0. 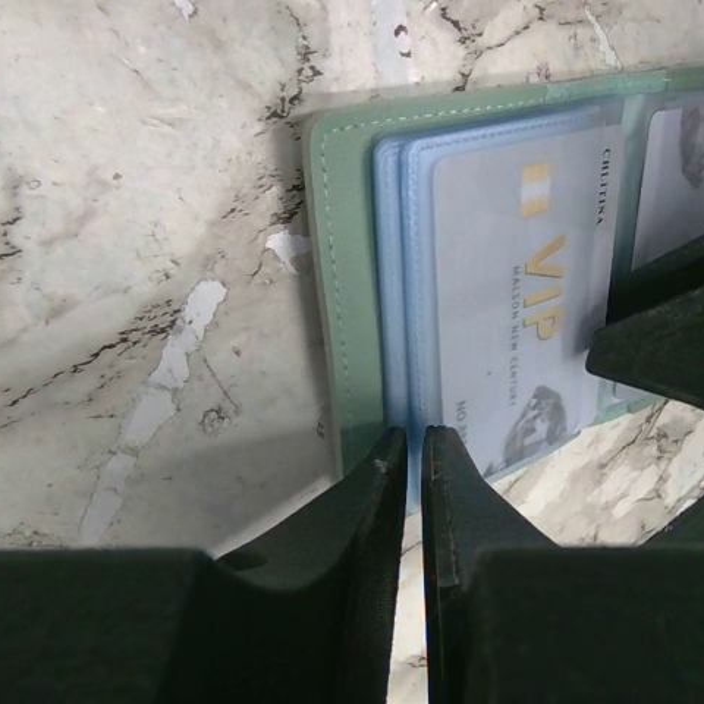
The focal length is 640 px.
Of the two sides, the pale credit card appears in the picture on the right.
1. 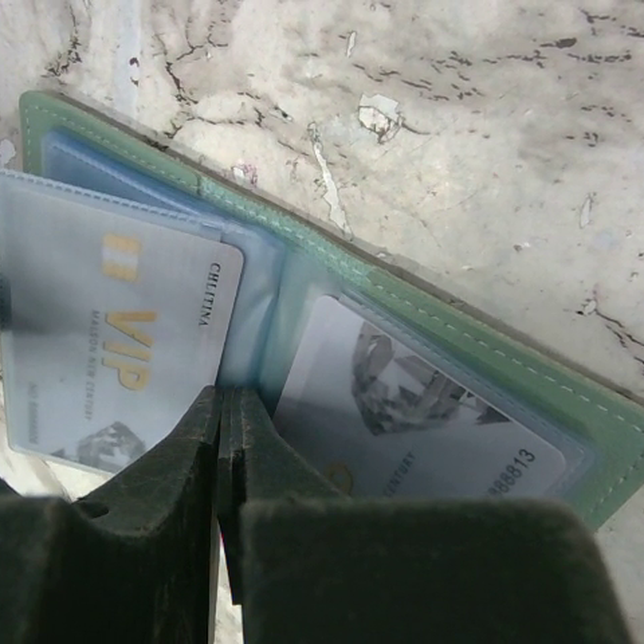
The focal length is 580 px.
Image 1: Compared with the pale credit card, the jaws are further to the right in the image.
